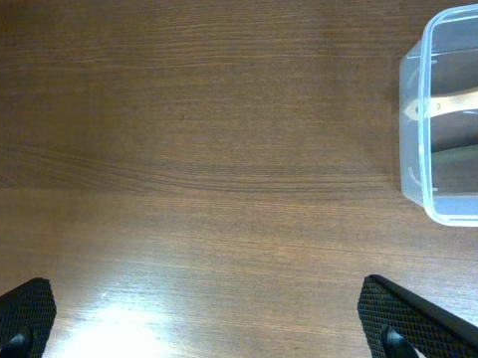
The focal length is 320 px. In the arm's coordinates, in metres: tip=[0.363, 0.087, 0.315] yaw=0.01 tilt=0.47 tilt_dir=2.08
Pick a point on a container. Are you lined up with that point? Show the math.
Container: pixel (463, 147)
Going straight down, the gripper lands at: (268, 195)
Error right in the image: about 0.215 m
Error up in the image: about 0.061 m
Image right, in the arm's axes = (cos(yaw), sin(yaw)) = (cos(0.01), sin(0.01)) = (1.000, 0.010)
Image up, in the arm's axes = (-sin(yaw), cos(yaw)) = (-0.010, 1.000)
Move = error right * image right + error up * image up = 0.215 * (1.000, 0.010) + 0.061 * (-0.010, 1.000) = (0.214, 0.063) m
Target = tip + move = (0.363, 0.087) + (0.214, 0.063) = (0.577, 0.150) m
Length of the move = sqrt(0.214^2 + 0.063^2) = 0.223 m
Lined up (within 0.02 m)? 0.223 >= 0.02, so no
